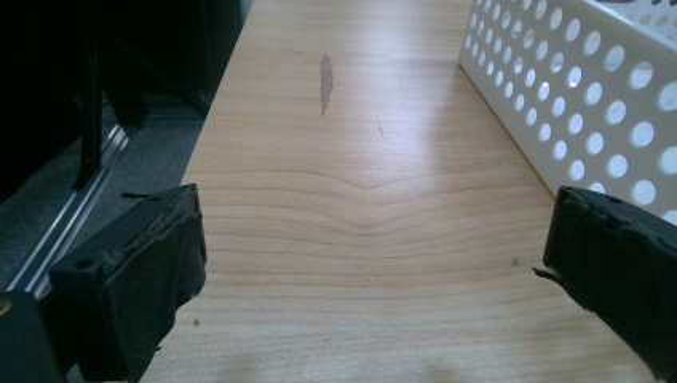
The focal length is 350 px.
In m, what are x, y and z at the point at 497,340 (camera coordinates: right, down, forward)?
(0.055, 0.051, 0.117)

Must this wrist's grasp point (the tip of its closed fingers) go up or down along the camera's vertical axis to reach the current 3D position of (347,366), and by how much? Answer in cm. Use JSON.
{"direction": "down", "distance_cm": 4.8}

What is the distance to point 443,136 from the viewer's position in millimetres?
205

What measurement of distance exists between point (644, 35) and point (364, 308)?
0.464ft

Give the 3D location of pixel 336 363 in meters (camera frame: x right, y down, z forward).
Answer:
(0.000, 0.054, 0.108)

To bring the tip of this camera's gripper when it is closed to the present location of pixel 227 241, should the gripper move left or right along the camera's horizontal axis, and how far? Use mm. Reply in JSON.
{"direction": "left", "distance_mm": 55}

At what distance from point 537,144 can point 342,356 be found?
0.151m

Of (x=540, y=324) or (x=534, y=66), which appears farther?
(x=534, y=66)

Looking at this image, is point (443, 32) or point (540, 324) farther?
point (443, 32)

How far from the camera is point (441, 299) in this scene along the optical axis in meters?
0.127

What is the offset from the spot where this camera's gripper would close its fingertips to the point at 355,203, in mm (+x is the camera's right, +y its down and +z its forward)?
(-2, -1, 47)

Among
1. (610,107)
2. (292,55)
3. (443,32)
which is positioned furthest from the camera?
(443,32)

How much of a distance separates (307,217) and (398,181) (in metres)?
0.051

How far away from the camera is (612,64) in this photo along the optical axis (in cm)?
13.9

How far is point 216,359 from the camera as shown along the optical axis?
0.106 metres

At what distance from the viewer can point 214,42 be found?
119.6 cm

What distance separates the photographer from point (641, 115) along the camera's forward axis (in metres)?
0.127

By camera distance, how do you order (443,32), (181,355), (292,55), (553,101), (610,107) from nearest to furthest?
(181,355) < (610,107) < (553,101) < (292,55) < (443,32)

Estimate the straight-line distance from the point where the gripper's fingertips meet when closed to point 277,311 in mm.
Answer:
48

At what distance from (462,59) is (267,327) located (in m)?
0.246

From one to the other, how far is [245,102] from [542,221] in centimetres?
17.7

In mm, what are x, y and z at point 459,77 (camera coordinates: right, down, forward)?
(94, -88, 266)

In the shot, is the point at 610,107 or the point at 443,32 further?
the point at 443,32

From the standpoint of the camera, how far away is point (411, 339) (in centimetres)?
11.5

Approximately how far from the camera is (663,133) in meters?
0.119

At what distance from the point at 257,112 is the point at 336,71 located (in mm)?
79

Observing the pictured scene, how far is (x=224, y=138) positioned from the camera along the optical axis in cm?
18.8
